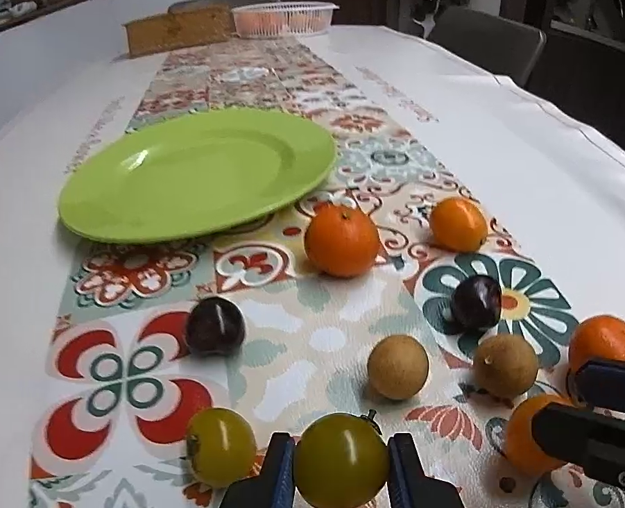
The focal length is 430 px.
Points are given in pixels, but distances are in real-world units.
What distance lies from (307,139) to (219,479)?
276mm

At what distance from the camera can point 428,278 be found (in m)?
0.230

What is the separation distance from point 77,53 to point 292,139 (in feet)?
6.079

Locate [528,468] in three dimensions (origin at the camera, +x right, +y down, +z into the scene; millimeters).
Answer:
(82, 77, 130)

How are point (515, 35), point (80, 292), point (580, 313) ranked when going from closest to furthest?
point (580, 313), point (80, 292), point (515, 35)

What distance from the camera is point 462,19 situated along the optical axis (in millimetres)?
817

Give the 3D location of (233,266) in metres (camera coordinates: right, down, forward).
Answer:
(-0.045, 0.007, 0.242)

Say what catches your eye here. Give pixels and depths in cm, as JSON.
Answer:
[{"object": "wicker box", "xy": [180, 32], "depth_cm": 91.2}, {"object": "plastic basket", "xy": [285, 17], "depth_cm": 89.9}, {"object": "green plate", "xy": [200, 175], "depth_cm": 32.7}, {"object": "yellow-green fruit", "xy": [340, 461], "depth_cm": 10.0}]

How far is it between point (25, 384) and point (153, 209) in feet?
0.495

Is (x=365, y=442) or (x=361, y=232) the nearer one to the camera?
(x=365, y=442)

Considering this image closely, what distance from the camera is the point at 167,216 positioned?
279 mm

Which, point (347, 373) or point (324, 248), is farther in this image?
point (324, 248)

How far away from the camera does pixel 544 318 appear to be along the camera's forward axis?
20.5cm

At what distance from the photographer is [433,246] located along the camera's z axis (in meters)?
0.256

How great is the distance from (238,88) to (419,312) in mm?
460

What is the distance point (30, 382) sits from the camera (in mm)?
180

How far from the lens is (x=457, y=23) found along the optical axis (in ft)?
2.733

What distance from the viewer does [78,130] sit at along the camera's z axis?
0.491m
